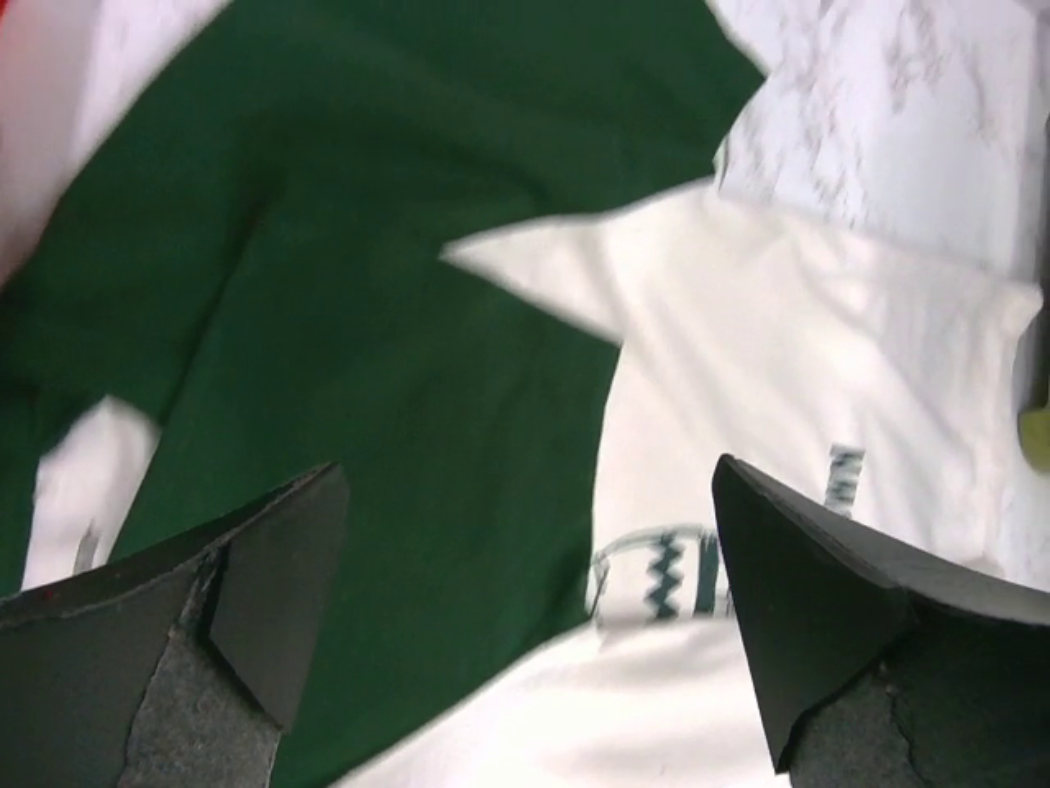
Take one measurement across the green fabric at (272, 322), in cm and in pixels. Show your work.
True size ≈ 24.8 cm
Edge pixels: (42, 246), (599, 430)
Size in the image = sqrt((599 - 42)^2 + (430 - 246)^2) = 587 px
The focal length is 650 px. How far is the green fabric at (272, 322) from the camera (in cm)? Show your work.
Depth = focal length * true size / size in the image = 650 * 24.8 / 587 = 27.5 cm
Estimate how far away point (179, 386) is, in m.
0.25
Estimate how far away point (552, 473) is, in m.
0.33
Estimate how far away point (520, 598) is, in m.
0.32
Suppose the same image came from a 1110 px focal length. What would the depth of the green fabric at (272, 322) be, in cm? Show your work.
Depth = focal length * true size / size in the image = 1110 * 24.8 / 587 = 46.9 cm
